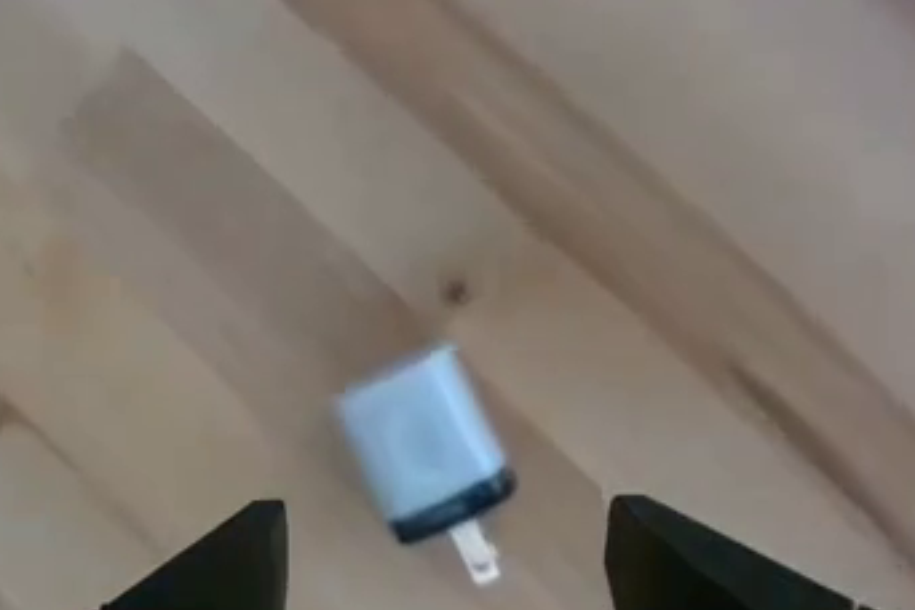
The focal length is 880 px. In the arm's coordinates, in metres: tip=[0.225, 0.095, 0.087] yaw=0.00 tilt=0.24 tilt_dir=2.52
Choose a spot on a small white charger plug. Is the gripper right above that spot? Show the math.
Small white charger plug: at (429, 453)
Spot straight below the gripper: (512, 388)
Error right in the image ≈ -0.015 m
Error up in the image ≈ -0.008 m
Image right, in the arm's axes = (cos(yaw), sin(yaw)) = (cos(0.00), sin(0.00)) = (1.000, 0.000)
Image up, in the arm's axes = (-sin(yaw), cos(yaw)) = (0.000, 1.000)
Move = error right × image right + error up × image up = -0.015 × (1.000, 0.000) + (-0.008) × (0.000, 1.000) = (-0.015, -0.008) m
New position = tip + move = (0.225, 0.095) + (-0.015, -0.008) = (0.210, 0.087) m
Distance to move = √((-0.015)² + (-0.008)²) = 0.017 m
Lined up (within 0.02 m)? 0.017 < 0.02, so yes
